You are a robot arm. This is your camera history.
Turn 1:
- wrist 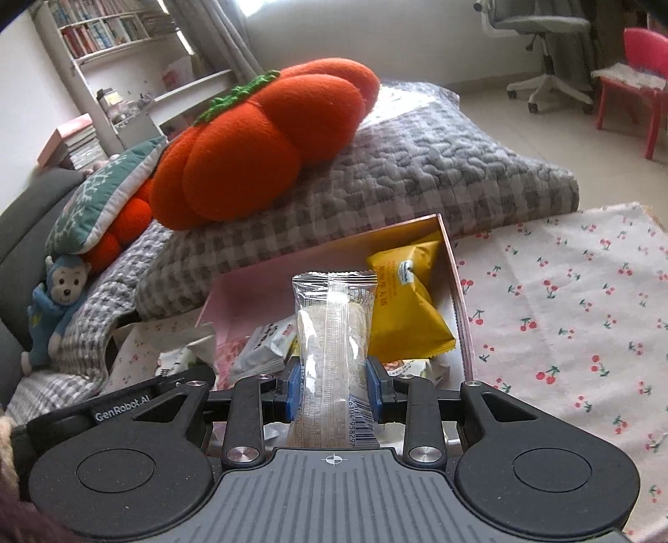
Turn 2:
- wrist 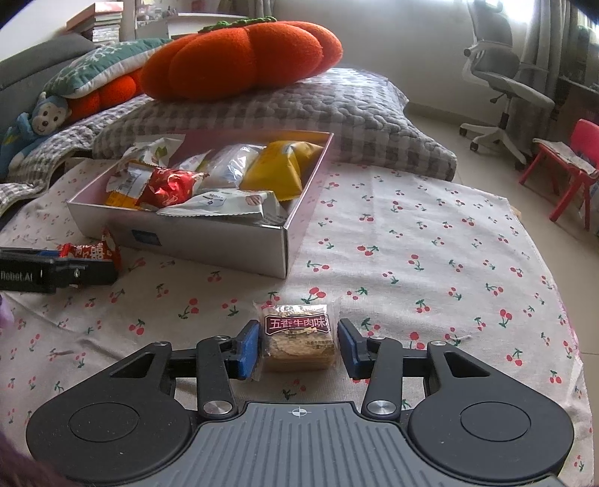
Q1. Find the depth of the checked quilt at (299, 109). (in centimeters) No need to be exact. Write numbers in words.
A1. thirty-five centimetres

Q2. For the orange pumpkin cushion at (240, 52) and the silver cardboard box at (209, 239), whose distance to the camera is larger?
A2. the orange pumpkin cushion

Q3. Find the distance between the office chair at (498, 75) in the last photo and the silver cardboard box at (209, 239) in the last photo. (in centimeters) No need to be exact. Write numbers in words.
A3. one hundred seventy-five centimetres

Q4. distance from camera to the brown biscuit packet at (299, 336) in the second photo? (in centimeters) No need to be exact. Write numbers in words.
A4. thirteen centimetres

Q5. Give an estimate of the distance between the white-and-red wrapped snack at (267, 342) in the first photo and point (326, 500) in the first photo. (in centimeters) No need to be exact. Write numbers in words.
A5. twenty-one centimetres

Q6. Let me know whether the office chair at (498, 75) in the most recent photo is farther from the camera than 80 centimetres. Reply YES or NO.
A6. YES

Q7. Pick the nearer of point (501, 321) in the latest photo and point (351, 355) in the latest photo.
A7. point (351, 355) in the latest photo

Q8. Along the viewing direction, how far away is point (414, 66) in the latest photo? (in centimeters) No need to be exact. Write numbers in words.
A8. one hundred fifty-six centimetres

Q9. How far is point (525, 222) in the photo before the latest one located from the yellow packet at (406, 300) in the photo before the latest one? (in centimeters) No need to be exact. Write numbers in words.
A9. eighteen centimetres

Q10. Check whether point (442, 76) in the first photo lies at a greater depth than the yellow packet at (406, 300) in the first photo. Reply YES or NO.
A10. YES

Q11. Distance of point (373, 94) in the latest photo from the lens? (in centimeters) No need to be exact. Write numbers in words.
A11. forty-one centimetres

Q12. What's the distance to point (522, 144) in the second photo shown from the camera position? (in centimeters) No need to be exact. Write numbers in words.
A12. one hundred thirty-one centimetres

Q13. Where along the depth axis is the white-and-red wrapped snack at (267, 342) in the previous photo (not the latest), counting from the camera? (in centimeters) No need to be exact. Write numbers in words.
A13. twenty-five centimetres

